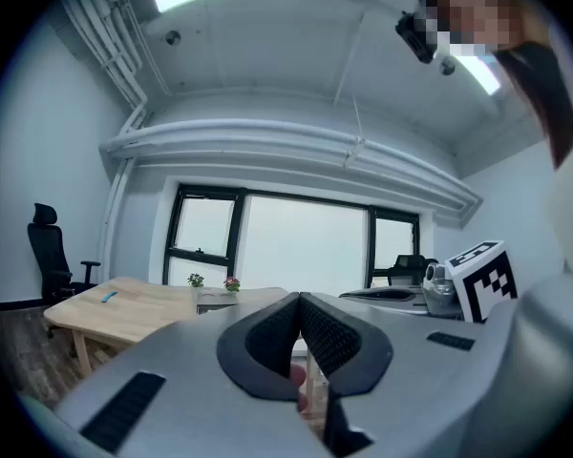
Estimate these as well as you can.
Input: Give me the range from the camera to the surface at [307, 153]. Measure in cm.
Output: 119.4 centimetres
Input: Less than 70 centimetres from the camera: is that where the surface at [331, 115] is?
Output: No
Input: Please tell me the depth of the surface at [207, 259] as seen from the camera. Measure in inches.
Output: 62.6 inches
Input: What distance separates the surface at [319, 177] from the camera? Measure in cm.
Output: 146.0 centimetres
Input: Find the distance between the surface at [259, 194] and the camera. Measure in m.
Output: 1.713 metres
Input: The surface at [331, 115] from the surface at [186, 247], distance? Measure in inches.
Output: 98.4 inches
